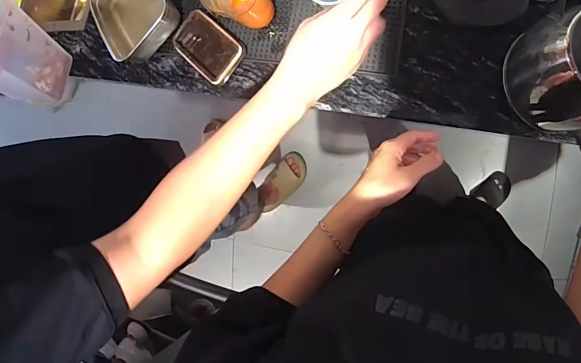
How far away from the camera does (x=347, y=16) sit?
13.80 inches

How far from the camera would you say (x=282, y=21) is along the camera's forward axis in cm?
56.7

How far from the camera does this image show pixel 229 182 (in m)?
0.369

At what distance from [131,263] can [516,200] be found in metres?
1.331

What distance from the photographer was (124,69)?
69.4 centimetres

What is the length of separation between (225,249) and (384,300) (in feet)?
4.687

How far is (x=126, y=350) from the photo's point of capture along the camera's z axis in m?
1.261

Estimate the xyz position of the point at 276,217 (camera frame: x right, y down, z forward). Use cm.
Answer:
(-5.8, 14.8, 155.2)

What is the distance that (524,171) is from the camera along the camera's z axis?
1.186 meters

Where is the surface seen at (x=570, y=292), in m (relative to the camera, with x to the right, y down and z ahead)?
(0.326, 0.151, 0.352)

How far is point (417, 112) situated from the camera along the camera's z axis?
0.514 m

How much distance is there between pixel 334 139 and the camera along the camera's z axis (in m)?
1.430

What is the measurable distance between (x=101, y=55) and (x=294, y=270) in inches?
24.98

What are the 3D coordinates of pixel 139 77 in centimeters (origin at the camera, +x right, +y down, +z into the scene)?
(-30.2, -18.7, 67.6)

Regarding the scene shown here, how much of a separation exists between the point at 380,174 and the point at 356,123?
1003 millimetres

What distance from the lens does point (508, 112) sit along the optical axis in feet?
1.542

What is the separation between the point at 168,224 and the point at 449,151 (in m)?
1.201

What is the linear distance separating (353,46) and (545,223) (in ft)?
4.108
